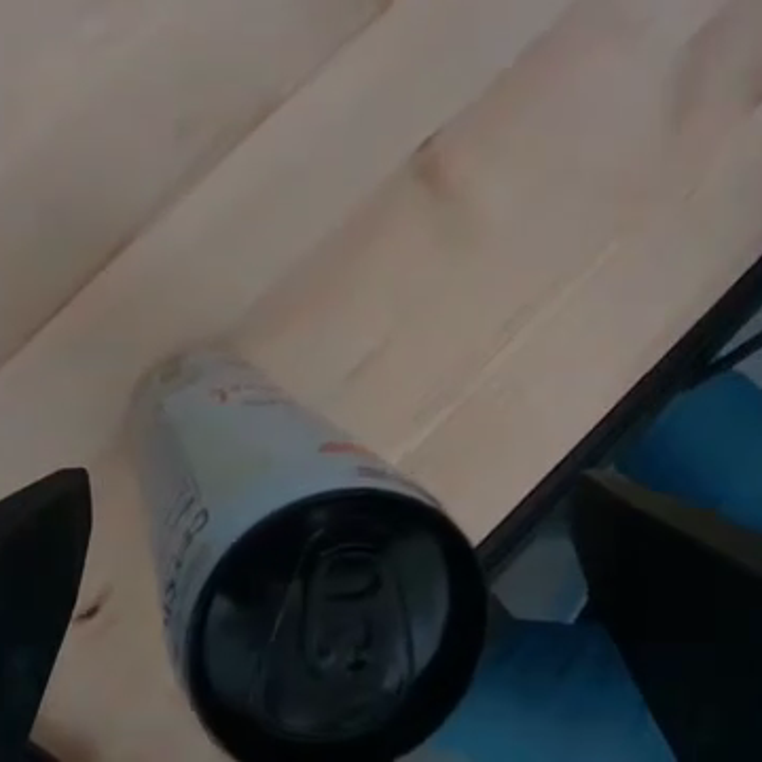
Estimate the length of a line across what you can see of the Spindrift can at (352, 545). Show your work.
Real size: about 5.5 cm
Edges: (158, 576), (457, 529)
Size in pixels = sqrt((457 - 158)^2 + (576 - 529)^2) = 303 px
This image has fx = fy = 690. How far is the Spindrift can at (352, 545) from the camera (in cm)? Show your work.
Distance = focal length * real size / size in pixels = 690 * 5.5 / 303 = 12.5 cm
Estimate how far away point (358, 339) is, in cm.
27.7
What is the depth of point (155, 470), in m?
0.176
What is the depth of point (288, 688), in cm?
12.2
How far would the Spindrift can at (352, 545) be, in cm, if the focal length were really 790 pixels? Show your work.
Distance = focal length * real size / size in pixels = 790 * 5.5 / 303 = 14.3 cm
